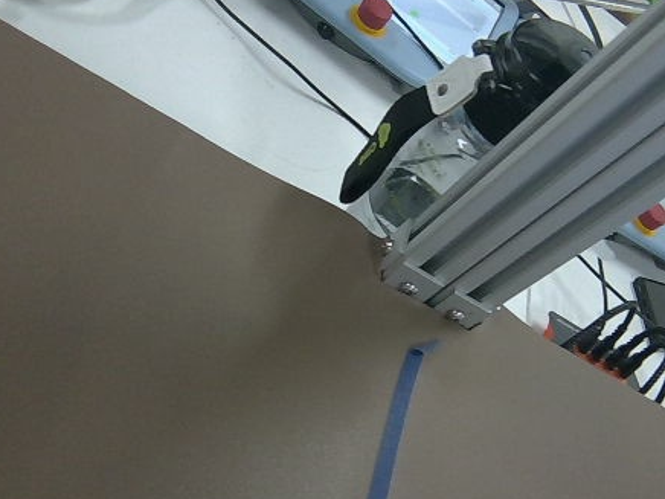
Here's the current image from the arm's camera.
Query: Camera-to-point at [661, 124] range, in millimetres? Reply in plain English.
Result: In this image, the depth of the point at [661, 124] is roughly 271 mm.
Query: Give the depth of the point at [377, 455] relative to the camera. (Unit: millimetres) Reply in plain English.
Result: The distance from the camera to the point at [377, 455] comes out to 337 mm.
Query: Quick one: depth of the point at [14, 403], in millimetres? Reply in plain English.
Result: The point at [14, 403] sits 274 mm from the camera.
Query: What distance separates the point at [145, 22] from the camera, in millimetres? Reply in plain English.
Result: The camera is separated from the point at [145, 22] by 549 mm.
Query: What margin of depth does the point at [546, 240] have over the point at [110, 382], in millimetres? Reply in plain English.
Result: The depth gap between the point at [110, 382] and the farther point at [546, 240] is 45 mm.
Query: How far does the camera sit from the point at [658, 469], in millimetres? Reply in plain English.
Result: The point at [658, 469] sits 427 mm from the camera.
